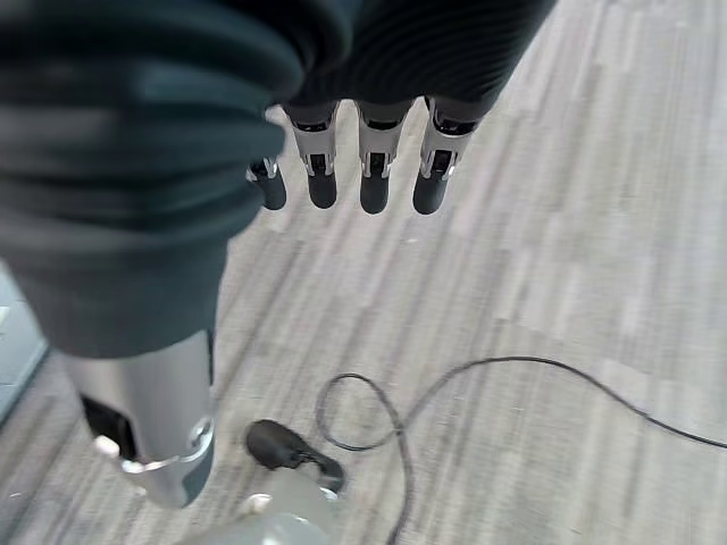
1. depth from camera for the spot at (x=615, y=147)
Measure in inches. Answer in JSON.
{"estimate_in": 28.1}
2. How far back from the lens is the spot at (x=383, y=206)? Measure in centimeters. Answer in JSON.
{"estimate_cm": 19.5}
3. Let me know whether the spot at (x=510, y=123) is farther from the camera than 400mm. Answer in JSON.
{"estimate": true}
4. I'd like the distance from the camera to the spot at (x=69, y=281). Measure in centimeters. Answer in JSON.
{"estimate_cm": 5.1}
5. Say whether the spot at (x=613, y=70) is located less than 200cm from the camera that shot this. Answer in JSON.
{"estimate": true}
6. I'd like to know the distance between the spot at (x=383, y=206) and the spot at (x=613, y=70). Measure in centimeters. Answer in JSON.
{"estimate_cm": 90.2}
